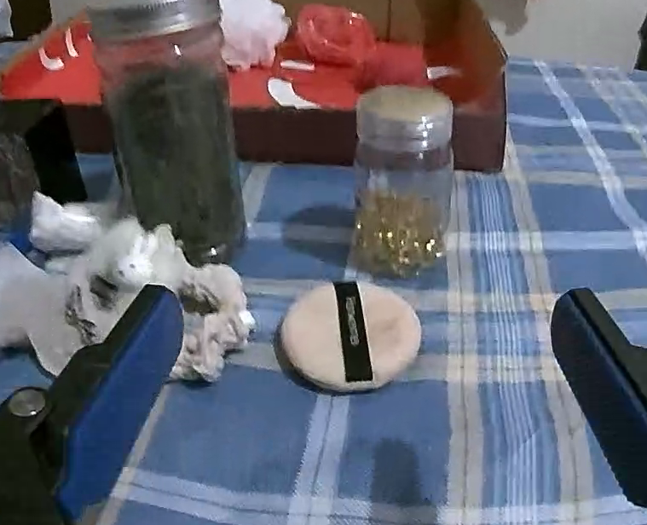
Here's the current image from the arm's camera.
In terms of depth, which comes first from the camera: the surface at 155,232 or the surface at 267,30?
the surface at 155,232

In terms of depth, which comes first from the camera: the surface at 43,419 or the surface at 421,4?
the surface at 43,419

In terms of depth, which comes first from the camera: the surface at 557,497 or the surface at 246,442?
the surface at 557,497

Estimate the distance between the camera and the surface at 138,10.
around 168 millimetres

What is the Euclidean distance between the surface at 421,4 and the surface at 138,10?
around 389 millimetres

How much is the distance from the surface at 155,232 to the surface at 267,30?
around 288 millimetres

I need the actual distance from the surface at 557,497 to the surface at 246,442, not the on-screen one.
around 105 millimetres

